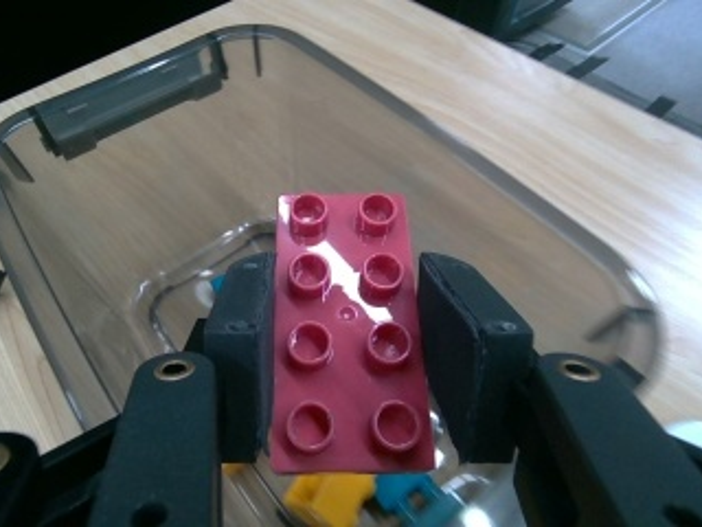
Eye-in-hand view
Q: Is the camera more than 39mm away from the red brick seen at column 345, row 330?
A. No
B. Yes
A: B
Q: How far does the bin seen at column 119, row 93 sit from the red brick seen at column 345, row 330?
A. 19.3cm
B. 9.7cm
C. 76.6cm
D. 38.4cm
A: A
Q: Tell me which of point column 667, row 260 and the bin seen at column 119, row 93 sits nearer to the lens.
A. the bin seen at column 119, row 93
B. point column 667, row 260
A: A
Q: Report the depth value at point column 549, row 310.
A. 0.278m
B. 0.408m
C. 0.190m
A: C
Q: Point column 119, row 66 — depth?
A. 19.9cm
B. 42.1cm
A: B
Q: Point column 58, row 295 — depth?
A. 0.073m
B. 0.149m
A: B
